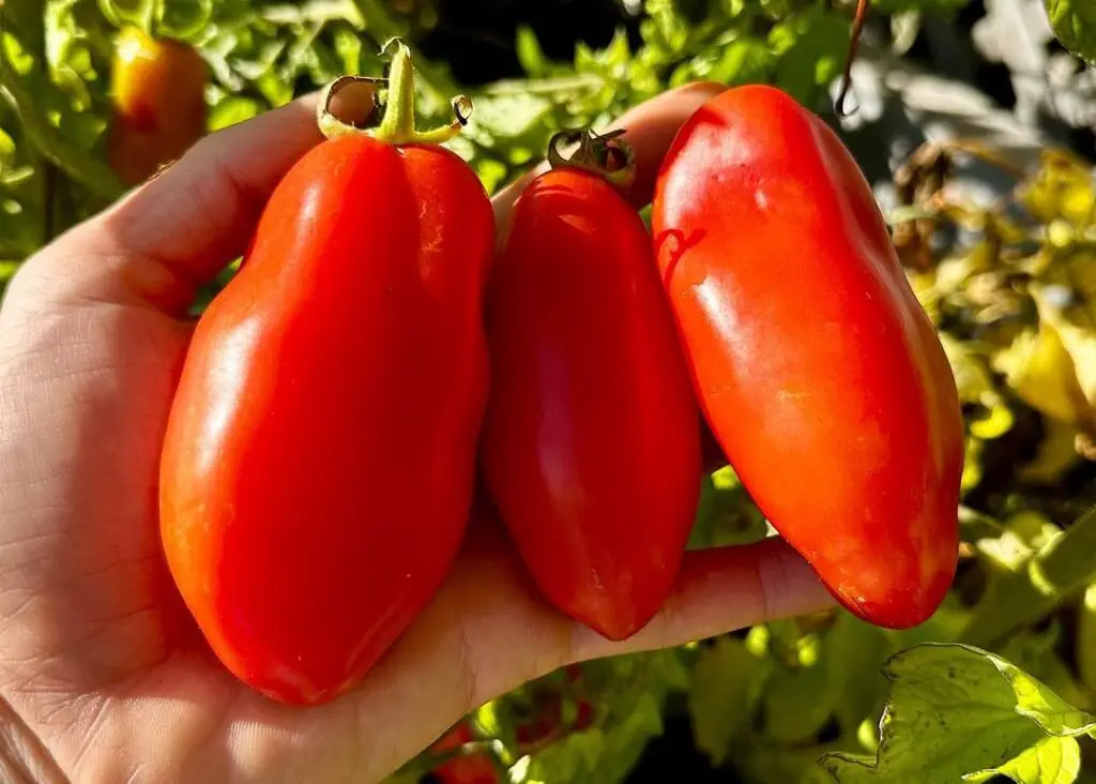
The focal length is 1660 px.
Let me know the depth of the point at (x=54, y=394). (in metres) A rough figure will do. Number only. 0.32
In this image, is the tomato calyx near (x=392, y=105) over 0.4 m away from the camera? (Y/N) N
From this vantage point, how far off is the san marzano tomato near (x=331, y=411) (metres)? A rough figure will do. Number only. 0.29
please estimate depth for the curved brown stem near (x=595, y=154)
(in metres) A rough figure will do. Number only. 0.33
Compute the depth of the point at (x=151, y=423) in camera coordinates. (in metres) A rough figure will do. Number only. 0.32
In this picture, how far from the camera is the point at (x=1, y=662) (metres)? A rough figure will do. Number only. 0.32
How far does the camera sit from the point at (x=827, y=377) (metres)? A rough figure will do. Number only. 0.29
